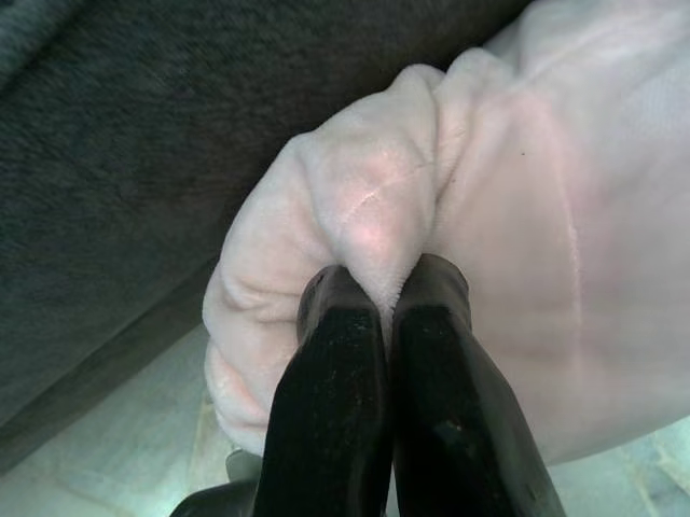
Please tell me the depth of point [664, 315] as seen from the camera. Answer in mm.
Around 95 mm.
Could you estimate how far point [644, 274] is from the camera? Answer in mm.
Around 95 mm.
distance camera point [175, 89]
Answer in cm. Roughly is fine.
Around 10 cm.
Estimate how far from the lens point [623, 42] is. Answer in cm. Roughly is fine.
Around 10 cm.
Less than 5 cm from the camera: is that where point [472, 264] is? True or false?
False.
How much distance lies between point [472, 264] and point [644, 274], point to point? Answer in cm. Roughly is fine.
Around 4 cm.
